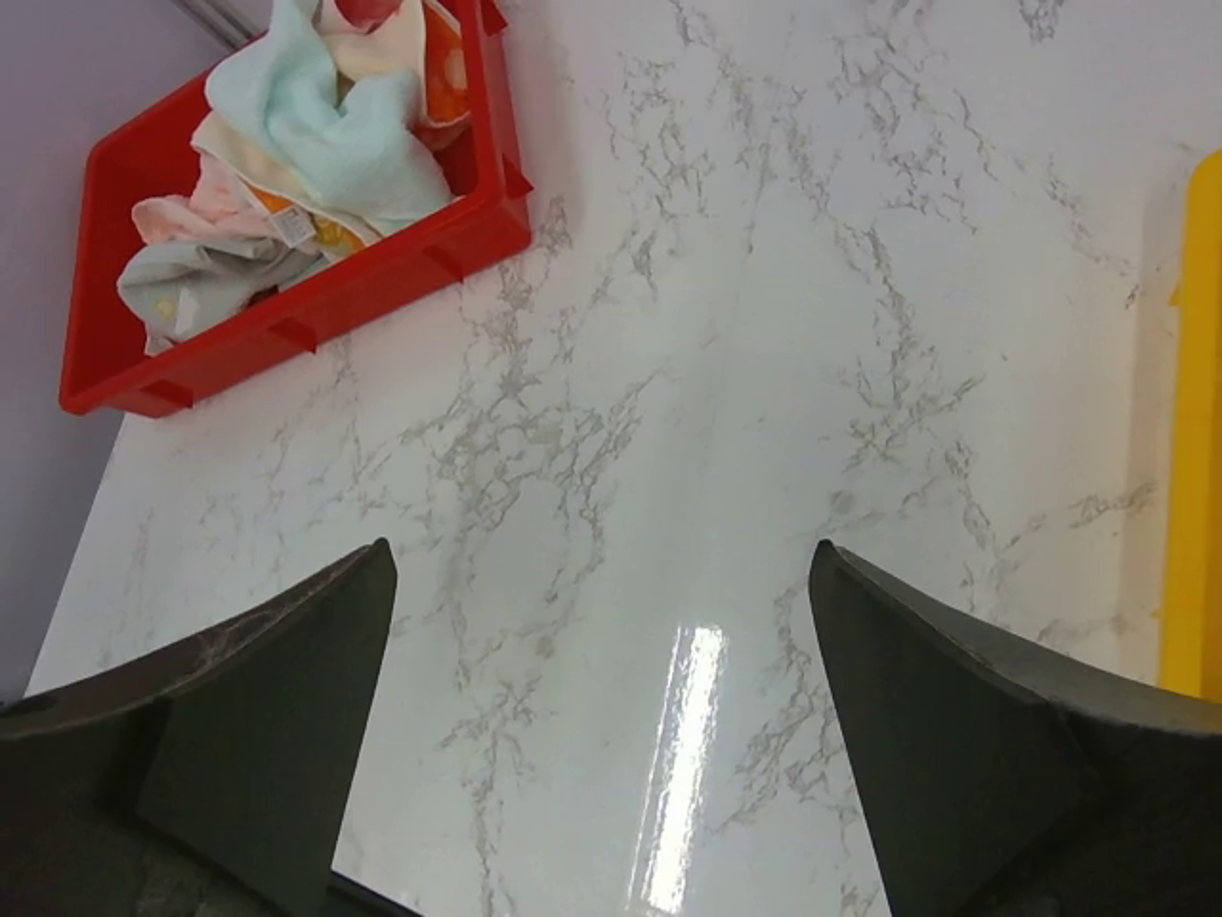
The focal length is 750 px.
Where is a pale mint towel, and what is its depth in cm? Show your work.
Location: (354, 153)
Edge pixels: (296, 174), (385, 74)
Size in the image = sqrt((385 - 296)^2 + (174 - 74)^2) = 134 px
Real size: about 9.5 cm
Depth = focal length * real size / size in the image = 750 * 9.5 / 134 = 53.2 cm
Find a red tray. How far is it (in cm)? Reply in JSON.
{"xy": [146, 161], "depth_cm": 71.2}
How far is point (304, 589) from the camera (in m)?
0.118
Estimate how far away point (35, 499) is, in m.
0.698
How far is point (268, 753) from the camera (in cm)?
9.6
